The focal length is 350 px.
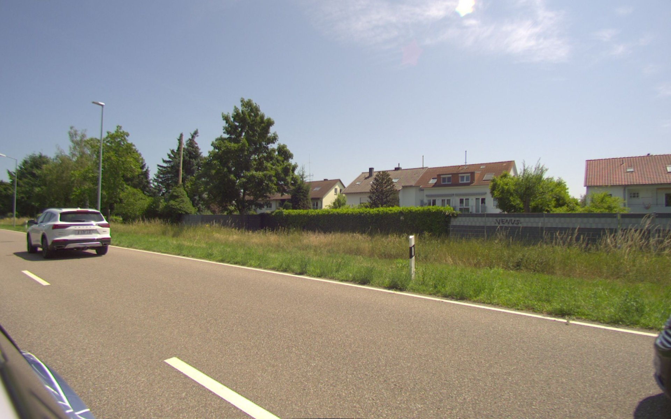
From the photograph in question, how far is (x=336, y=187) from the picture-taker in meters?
65.9

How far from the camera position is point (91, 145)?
44.7 meters

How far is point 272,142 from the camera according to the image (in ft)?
86.7

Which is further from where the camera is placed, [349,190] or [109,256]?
[349,190]

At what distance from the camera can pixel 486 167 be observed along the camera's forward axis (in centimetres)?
4869

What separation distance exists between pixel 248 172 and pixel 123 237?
13.5 m

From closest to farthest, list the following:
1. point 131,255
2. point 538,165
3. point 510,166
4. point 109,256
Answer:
point 109,256, point 131,255, point 538,165, point 510,166

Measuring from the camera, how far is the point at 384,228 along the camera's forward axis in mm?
21002

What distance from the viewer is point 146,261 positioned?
41.0 feet

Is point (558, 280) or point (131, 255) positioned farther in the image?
point (131, 255)

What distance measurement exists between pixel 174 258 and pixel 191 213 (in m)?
26.8

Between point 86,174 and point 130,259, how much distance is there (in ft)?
123

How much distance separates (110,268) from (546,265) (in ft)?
40.0

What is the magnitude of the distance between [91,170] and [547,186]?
47797 mm

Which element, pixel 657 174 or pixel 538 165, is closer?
pixel 538 165

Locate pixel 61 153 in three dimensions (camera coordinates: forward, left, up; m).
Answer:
(47.67, 36.71, 7.35)

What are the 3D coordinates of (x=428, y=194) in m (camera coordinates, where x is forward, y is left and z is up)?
(48.89, -13.79, 1.86)

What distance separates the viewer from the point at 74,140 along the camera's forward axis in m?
47.4

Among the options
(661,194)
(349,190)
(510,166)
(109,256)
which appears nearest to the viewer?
(109,256)

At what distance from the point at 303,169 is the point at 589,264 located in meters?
26.3

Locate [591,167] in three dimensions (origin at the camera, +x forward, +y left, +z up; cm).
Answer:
(4123, -3088, 470)

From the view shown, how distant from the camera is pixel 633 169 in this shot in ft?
125

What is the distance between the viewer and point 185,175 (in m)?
42.3
